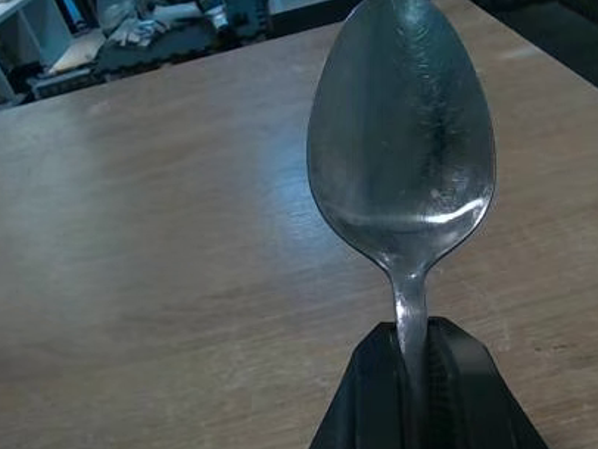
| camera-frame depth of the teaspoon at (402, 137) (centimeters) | 12 |
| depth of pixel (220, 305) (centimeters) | 26 |
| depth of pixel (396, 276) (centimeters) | 12 |
